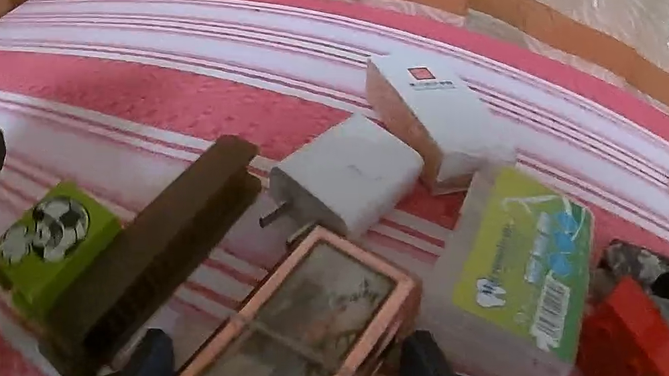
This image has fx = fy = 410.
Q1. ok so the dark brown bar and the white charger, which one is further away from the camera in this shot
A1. the white charger

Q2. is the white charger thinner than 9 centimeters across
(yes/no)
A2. yes

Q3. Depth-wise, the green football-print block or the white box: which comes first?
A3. the green football-print block

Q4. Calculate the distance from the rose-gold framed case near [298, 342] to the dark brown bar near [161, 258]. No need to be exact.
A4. around 5 centimeters

